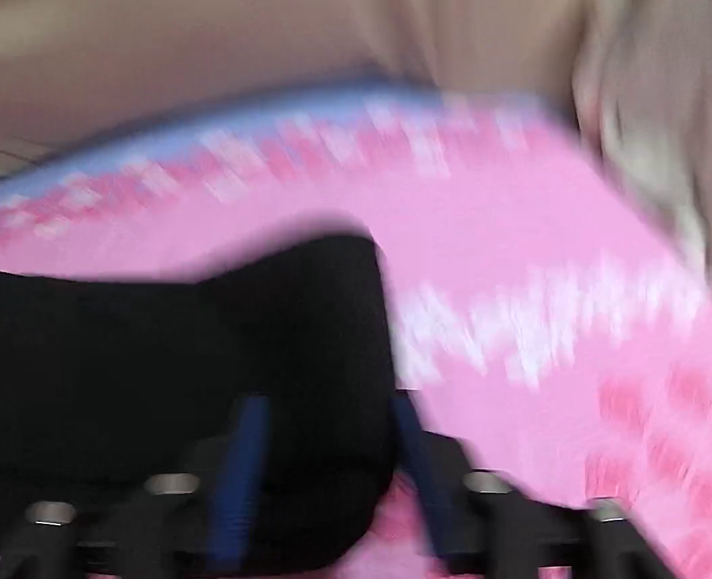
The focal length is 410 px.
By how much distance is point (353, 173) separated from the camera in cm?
35.9

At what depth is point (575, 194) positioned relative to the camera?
34.3cm

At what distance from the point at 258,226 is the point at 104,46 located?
11.95 inches

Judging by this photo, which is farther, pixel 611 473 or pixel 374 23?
pixel 374 23

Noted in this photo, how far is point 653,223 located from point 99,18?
23.58 inches

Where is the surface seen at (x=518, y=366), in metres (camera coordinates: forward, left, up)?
(0.197, -0.083, -0.039)

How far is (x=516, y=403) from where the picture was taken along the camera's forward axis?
181 millimetres

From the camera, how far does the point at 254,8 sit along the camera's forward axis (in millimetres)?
356

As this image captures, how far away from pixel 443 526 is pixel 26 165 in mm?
676

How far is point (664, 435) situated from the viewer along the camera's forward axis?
167mm

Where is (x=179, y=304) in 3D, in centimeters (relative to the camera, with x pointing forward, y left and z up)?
(20.3, 9.2, -0.8)

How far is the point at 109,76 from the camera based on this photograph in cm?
37.0

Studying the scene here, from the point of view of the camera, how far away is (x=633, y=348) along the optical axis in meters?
0.207

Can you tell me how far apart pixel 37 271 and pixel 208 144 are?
0.237 metres

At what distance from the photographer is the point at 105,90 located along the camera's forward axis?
15.24 inches

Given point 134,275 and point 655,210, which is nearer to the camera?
point 134,275

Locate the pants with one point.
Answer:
(89, 374)
